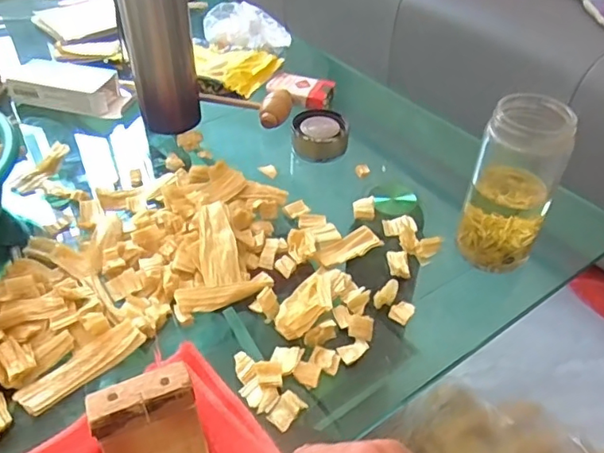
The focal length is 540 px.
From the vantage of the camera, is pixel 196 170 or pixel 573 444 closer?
pixel 196 170

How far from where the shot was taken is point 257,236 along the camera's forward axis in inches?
20.73

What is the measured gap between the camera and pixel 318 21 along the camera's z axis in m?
1.345

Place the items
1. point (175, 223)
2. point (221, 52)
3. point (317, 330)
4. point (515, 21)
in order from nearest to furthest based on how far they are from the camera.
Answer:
point (317, 330)
point (175, 223)
point (221, 52)
point (515, 21)

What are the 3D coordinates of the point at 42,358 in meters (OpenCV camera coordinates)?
(-0.202, 0.103, 0.418)

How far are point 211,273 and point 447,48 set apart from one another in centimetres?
75.2

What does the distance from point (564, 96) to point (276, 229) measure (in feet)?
1.949

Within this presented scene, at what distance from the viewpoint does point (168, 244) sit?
50.3 cm

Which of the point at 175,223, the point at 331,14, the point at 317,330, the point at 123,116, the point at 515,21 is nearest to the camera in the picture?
the point at 317,330

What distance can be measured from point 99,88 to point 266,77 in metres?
0.219

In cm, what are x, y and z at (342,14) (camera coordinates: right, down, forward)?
(9.6, -49.7, 126.1)

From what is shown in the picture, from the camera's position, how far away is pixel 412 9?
1059 mm

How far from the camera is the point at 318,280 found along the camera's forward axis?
474 mm

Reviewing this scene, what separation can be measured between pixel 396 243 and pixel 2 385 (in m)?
0.357

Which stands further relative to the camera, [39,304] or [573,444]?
[573,444]

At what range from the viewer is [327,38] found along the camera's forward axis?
135.7cm

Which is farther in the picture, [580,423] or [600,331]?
[600,331]

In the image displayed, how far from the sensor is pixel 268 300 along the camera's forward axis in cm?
45.9

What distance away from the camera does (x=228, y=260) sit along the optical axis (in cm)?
48.3

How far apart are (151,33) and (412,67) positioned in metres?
0.622

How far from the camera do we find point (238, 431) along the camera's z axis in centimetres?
38.0

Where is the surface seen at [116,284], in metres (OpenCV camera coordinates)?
(-0.165, 0.051, 0.478)

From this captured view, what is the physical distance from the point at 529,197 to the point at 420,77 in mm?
649
